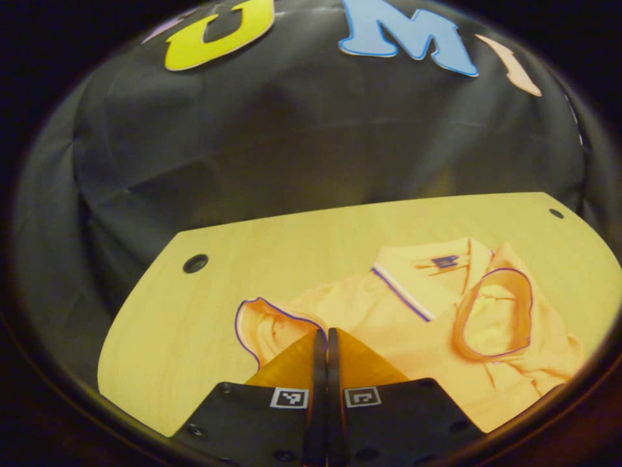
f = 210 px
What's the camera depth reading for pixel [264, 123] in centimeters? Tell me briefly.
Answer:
Approximately 35.7 cm.
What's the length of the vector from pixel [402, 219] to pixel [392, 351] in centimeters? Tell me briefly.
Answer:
Somewhere around 27.4 cm.
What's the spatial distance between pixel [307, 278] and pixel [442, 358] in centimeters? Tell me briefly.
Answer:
I get 20.0 cm.
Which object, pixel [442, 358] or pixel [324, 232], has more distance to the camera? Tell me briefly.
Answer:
pixel [324, 232]
